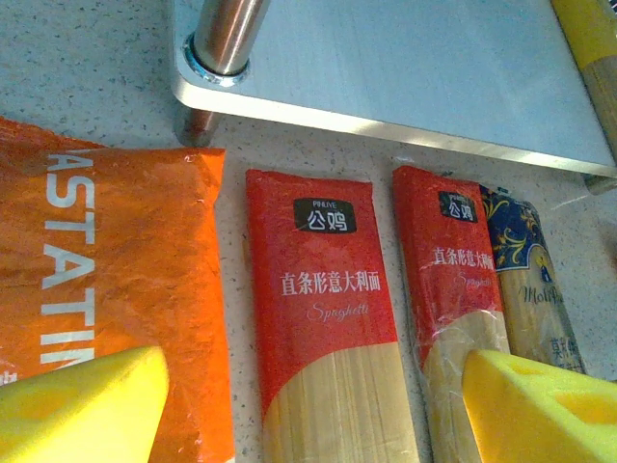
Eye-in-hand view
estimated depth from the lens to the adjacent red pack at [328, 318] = 7.8 inches
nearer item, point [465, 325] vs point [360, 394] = point [360, 394]
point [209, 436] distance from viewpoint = 5.6 inches
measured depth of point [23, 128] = 6.4 inches
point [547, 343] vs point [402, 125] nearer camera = point [402, 125]
